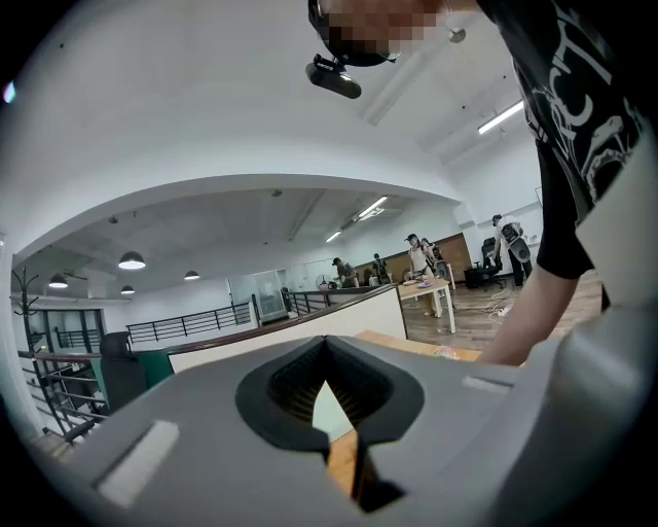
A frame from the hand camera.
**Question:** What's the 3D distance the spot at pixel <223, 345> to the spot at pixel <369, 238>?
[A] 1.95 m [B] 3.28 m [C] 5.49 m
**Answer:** [C]

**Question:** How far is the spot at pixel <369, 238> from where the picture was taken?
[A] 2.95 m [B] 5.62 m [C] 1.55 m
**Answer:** [B]

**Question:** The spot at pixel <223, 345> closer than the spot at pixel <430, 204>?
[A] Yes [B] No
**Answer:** [A]

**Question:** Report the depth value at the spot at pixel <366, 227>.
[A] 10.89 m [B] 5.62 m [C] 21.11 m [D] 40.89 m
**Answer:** [B]

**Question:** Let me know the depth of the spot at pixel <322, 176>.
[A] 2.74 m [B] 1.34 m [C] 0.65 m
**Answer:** [B]

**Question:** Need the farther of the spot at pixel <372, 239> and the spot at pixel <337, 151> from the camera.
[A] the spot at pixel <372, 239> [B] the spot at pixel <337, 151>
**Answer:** [A]

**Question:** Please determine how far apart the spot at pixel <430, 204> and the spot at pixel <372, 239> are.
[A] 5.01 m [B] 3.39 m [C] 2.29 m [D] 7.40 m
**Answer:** [C]

